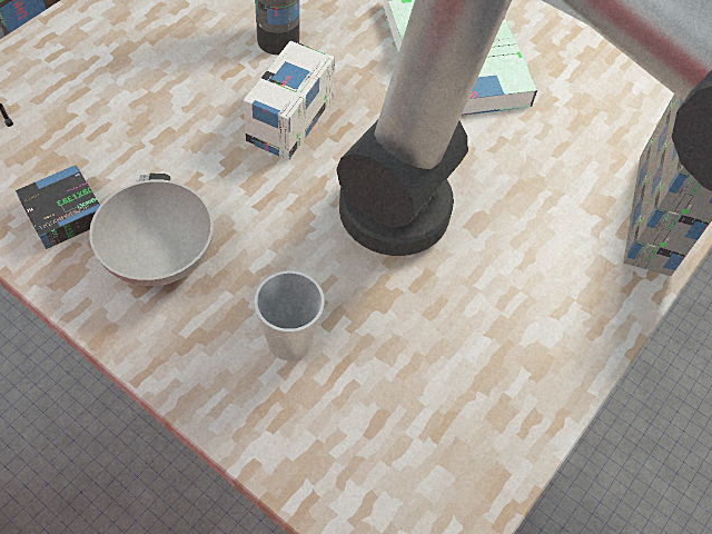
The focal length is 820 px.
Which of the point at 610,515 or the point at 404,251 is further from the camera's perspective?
the point at 610,515

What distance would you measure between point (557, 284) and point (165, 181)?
1.557ft

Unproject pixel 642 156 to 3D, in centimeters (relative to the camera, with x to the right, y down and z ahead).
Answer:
(36.8, -14.2, 106.9)

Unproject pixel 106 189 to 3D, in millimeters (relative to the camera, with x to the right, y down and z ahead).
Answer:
(-308, -95, 1007)

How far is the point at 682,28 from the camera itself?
0.555 m

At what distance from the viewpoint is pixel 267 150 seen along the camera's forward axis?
1052 mm

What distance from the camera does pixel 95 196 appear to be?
0.967m

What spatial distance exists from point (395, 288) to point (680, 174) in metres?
0.327

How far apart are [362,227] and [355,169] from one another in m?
0.085

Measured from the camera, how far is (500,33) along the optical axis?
114.9 centimetres

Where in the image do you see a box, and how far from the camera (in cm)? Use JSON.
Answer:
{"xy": [59, 206], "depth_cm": 95.5}

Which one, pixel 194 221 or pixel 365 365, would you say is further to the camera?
pixel 194 221

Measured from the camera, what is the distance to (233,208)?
1003 millimetres

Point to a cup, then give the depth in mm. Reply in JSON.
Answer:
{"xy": [289, 310], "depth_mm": 905}

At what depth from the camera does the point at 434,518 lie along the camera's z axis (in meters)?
0.817

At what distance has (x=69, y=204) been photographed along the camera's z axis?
958 mm

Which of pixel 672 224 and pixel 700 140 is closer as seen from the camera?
pixel 700 140

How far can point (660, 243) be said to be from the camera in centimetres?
94.4

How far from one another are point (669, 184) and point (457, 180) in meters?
0.263

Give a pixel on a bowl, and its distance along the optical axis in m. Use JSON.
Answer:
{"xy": [151, 231], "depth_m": 0.973}
